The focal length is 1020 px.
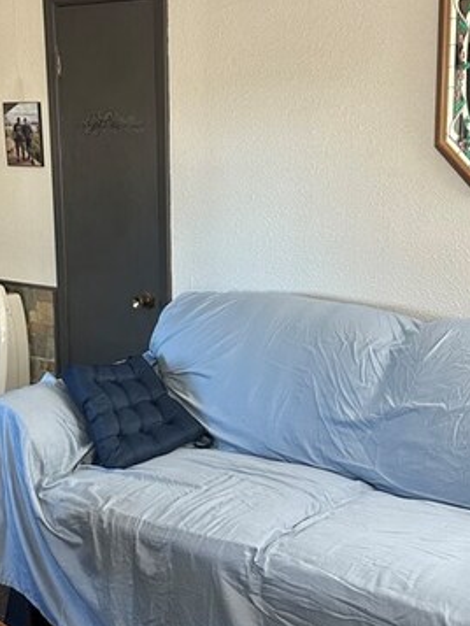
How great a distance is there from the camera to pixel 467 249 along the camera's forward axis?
3.24 meters

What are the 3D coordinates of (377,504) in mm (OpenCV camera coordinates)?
(407, 545, 2907)

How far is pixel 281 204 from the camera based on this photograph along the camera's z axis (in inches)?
143

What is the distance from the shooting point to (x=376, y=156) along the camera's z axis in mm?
3383

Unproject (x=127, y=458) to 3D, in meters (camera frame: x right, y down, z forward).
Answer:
(-0.34, 0.46, 3.20)

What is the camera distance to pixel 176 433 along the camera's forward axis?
3.39 metres

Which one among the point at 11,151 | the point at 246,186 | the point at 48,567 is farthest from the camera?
the point at 11,151

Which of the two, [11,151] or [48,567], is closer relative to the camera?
[48,567]

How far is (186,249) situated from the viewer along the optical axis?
3.92 meters

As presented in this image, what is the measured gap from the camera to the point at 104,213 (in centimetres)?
413

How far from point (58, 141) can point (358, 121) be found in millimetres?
1384

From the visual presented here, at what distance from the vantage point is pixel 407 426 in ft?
9.93

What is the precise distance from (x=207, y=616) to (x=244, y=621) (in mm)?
120

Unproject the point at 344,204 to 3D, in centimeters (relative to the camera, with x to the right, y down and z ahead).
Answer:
(37, -37, 348)

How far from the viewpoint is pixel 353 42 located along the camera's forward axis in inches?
133

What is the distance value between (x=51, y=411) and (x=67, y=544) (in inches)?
17.2

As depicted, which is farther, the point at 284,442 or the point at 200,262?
the point at 200,262

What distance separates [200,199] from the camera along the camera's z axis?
3.84 metres

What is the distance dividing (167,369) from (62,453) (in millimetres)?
600

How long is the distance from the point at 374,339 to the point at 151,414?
2.55ft

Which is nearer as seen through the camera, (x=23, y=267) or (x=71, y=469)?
(x=71, y=469)

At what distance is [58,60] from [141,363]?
1.39m

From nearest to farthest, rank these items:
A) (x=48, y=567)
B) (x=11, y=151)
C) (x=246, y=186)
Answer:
1. (x=48, y=567)
2. (x=246, y=186)
3. (x=11, y=151)
